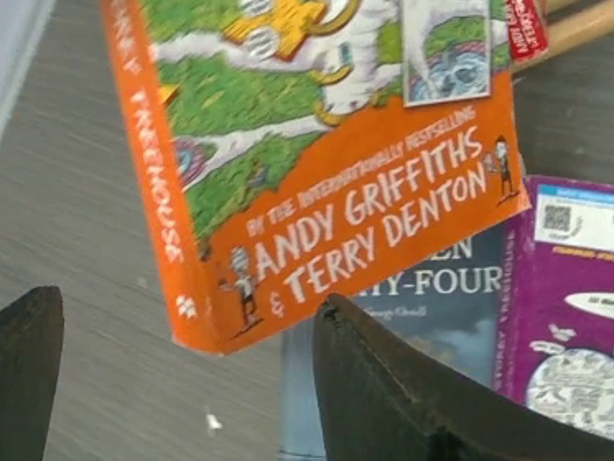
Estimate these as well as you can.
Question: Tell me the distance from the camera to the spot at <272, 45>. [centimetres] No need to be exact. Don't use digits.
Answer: Nineteen centimetres.

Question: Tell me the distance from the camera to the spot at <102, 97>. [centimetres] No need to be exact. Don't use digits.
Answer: Sixty centimetres.

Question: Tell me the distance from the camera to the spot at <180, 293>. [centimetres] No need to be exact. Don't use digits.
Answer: Nineteen centimetres.

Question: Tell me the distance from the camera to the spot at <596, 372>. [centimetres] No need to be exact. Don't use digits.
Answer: Thirty-five centimetres.

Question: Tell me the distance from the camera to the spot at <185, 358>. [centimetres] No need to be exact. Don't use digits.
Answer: Fifty-one centimetres.

